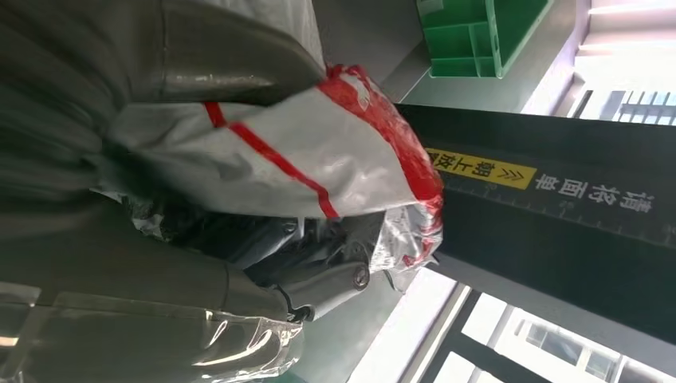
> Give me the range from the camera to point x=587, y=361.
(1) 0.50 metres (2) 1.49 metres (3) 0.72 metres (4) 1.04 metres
2
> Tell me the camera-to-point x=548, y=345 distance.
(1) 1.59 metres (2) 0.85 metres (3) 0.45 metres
1
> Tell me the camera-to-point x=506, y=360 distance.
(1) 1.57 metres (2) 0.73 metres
1
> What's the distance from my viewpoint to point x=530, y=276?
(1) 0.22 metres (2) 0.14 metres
1
